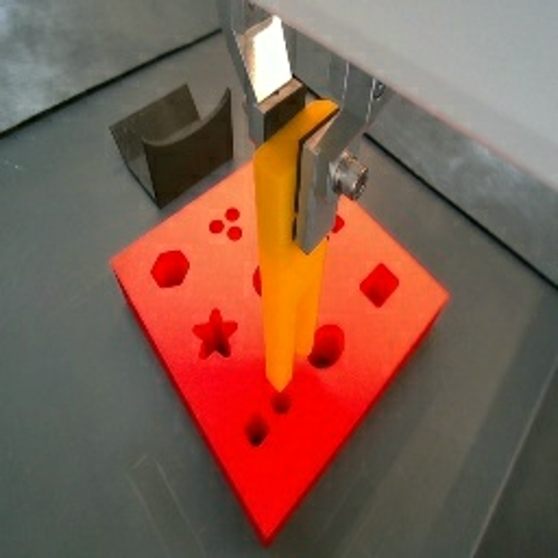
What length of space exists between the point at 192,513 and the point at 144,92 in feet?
1.529

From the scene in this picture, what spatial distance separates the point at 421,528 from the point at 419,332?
0.391 feet

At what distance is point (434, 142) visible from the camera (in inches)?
17.71

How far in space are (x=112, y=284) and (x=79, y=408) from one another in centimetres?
10.4

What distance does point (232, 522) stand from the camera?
0.269m

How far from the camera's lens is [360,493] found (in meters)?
0.282

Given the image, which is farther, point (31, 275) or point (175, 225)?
point (31, 275)

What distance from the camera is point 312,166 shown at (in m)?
0.110

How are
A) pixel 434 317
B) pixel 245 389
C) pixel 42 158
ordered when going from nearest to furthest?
pixel 245 389, pixel 434 317, pixel 42 158

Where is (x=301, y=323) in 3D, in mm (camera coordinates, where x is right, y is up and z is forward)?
(18, -19, 208)

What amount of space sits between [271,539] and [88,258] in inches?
11.58

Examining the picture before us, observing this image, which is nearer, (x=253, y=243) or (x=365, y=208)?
(x=253, y=243)

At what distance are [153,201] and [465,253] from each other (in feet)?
1.257

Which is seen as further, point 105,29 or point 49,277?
point 105,29

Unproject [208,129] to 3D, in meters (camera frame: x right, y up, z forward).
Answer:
(-0.078, 0.138, 0.413)

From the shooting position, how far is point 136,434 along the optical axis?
0.297 meters

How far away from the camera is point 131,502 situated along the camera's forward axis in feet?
0.894

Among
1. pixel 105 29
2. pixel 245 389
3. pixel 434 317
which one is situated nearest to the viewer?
pixel 245 389

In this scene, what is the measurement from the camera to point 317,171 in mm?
110

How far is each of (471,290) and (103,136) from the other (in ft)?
1.645

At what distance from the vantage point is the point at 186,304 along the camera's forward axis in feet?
0.988

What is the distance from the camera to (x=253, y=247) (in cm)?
33.2

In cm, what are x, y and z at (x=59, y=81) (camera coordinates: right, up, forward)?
(-31.2, 22.0, 49.6)
